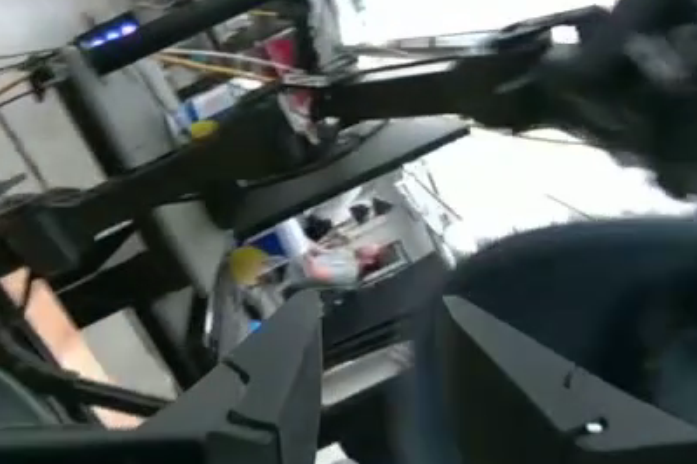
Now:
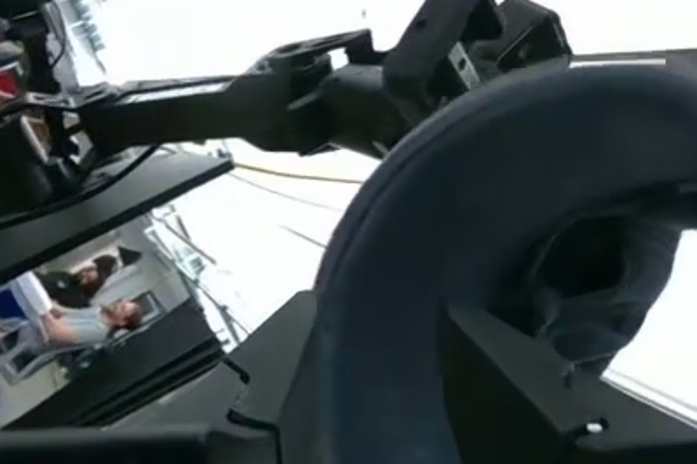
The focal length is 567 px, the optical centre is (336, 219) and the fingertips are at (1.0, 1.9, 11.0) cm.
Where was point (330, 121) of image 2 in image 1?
[542, 101]
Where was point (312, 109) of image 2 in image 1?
[525, 91]
